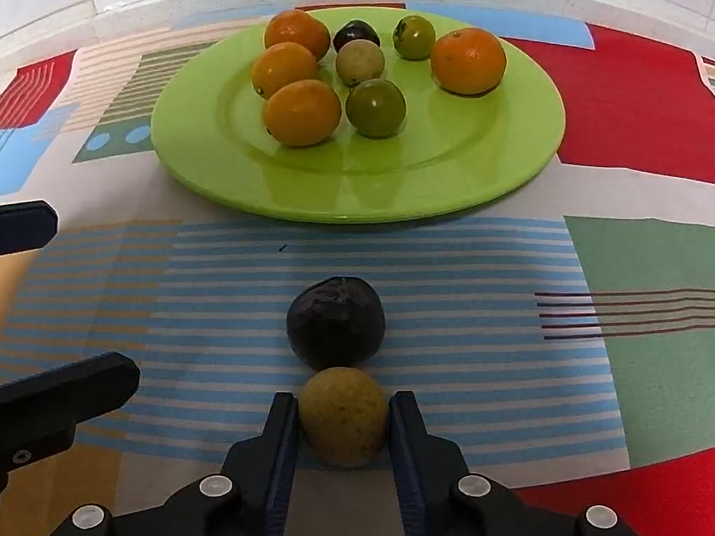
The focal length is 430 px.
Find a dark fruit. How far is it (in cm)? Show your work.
Position in the image: (335, 324)
Edges: (287, 328), (384, 317)
Apparent size = sqrt((384 - 287)**2 + (328 - 317)**2) = 98 px
Real size ~ 2.9 cm
Distance from the camera = focal length * real size / apparent size = 430 * 2.9 / 98 = 12.7 cm
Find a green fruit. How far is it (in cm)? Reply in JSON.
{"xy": [373, 106], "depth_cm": 18.2}
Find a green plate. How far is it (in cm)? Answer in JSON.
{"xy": [459, 154], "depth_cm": 18.0}
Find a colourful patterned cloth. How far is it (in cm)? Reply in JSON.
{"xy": [649, 333], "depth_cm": 13.6}
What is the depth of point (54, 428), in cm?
7.9
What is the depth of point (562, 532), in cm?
6.4
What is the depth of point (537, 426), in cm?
12.2
